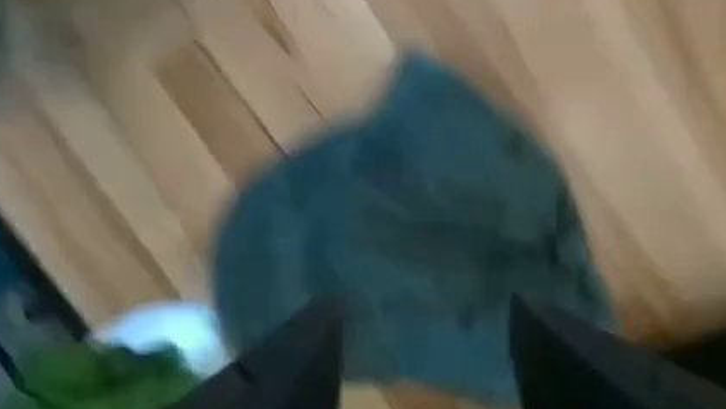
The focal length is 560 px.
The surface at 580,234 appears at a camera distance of 29.2 cm.
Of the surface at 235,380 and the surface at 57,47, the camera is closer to the surface at 235,380.
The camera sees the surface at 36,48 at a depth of 35.6 cm.
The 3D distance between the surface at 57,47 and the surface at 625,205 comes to 34.7 cm.
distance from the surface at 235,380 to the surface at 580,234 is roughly 25.9 cm
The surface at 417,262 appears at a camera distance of 31.6 cm.
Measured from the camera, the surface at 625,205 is 28.3 cm away.
